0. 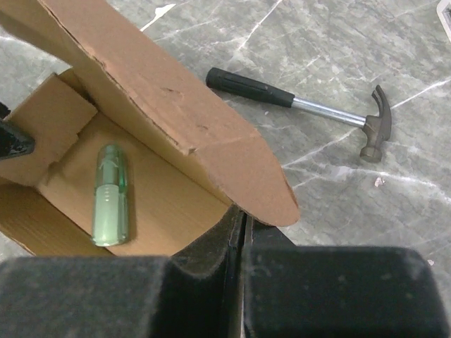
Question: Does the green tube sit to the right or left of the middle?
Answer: left

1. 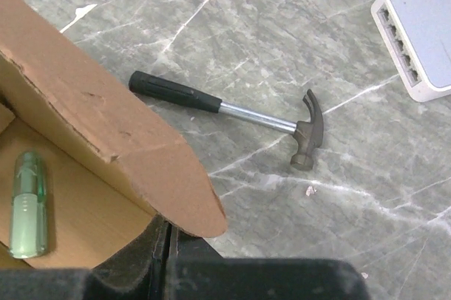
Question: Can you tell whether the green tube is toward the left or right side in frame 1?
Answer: left

